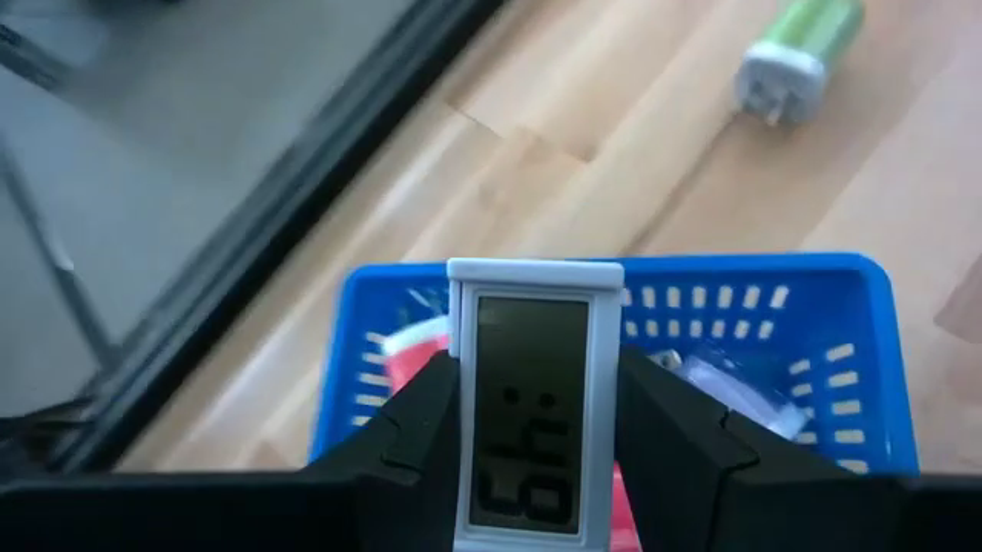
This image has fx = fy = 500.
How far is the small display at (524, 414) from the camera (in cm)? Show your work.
Actual size ≈ 2.0 cm
Endpoints: (474, 412), (581, 417)
Size in pixels = √((581 − 474)² + (417 − 412)²) = 107 px
Distance from the camera = focal length × actual size ÷ size in pixels = 500 × 2.0 ÷ 107 = 9.3 cm
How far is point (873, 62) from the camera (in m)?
0.189
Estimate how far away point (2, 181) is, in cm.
201.7
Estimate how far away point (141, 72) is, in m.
1.961
